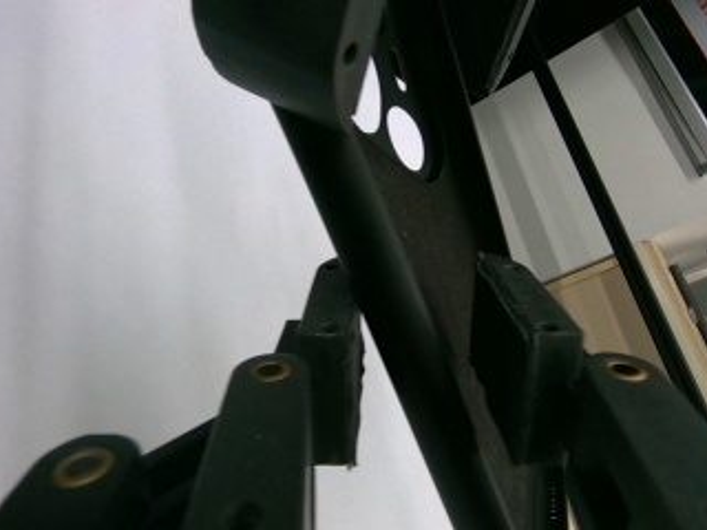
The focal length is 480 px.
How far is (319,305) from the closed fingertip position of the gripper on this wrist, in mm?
37

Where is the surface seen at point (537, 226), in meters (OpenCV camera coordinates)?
(0.585, -0.122, 1.487)

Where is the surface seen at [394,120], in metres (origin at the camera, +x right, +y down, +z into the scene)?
(0.009, -0.032, 0.107)

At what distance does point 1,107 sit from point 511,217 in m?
1.509

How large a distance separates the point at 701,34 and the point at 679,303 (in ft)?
2.389

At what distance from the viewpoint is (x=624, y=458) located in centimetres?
5.3

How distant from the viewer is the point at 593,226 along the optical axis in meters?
1.385

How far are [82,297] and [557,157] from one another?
5.039 feet

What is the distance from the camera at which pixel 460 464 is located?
0.273 feet

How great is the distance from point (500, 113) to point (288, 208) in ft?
4.959

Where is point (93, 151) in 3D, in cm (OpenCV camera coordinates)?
(-11.2, -4.9, 21.1)

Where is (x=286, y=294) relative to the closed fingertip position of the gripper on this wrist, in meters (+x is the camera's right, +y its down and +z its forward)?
(-0.051, 0.008, 0.154)

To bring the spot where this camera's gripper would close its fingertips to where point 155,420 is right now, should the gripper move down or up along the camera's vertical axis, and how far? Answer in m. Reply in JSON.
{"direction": "down", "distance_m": 0.051}

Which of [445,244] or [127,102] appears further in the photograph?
[127,102]

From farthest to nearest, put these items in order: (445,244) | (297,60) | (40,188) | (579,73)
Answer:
(579,73), (40,188), (445,244), (297,60)

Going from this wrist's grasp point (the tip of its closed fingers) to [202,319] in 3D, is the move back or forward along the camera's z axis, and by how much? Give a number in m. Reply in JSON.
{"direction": "forward", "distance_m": 0.107}

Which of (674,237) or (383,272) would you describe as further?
(674,237)

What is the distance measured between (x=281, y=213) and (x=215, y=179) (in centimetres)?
4.7

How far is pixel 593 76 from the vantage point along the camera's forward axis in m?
1.425

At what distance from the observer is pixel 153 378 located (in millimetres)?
190

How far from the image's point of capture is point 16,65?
0.200 metres

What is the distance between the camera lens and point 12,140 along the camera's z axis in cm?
18.7

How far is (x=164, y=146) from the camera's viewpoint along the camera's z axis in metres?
0.243

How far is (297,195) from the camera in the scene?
0.312 m

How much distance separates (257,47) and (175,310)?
167 millimetres

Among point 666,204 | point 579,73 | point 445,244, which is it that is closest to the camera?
point 445,244
